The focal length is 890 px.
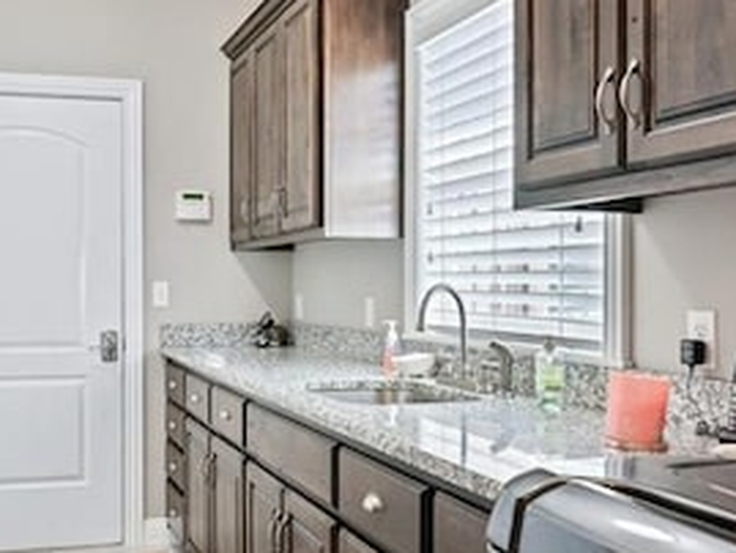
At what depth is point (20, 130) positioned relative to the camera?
12.5 feet

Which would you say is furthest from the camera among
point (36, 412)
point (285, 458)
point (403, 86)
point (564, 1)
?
point (36, 412)

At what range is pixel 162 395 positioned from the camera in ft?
13.3

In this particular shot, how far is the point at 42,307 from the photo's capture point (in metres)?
3.85

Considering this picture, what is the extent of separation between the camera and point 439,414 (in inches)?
83.0

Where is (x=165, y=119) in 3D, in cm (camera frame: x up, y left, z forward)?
(74, 96, 409)

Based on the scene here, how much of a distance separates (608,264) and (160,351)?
246cm

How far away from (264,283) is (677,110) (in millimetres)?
2948

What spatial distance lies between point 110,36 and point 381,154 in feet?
5.50

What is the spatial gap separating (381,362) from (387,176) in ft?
2.18

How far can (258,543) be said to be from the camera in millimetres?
2598

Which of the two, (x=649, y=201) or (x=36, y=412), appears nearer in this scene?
(x=649, y=201)

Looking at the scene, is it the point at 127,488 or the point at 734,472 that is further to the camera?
the point at 127,488

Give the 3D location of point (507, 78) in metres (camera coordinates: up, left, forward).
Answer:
(0.55, -0.37, 2.54)

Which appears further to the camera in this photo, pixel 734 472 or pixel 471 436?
pixel 471 436

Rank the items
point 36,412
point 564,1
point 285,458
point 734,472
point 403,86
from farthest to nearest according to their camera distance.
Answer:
point 36,412, point 403,86, point 285,458, point 564,1, point 734,472

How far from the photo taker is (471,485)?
4.80ft

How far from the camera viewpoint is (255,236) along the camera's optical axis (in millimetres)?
3753

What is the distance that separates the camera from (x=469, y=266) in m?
2.78

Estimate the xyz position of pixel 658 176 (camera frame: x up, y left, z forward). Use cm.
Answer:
(16, -46, 154)

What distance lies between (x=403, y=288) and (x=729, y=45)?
187 cm

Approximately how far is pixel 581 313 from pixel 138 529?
2543 millimetres

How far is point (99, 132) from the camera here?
3956mm
